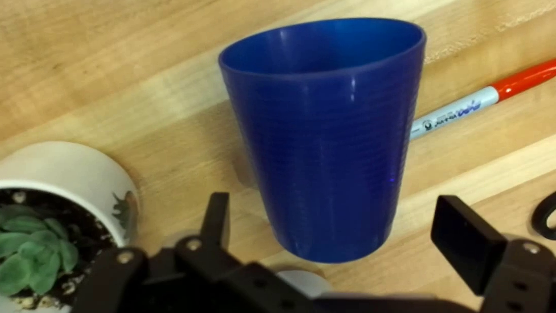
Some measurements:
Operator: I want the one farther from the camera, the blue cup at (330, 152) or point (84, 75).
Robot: Point (84, 75).
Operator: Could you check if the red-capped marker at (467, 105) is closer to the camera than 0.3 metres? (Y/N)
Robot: Y.
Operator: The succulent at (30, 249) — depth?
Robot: About 0.158 metres.
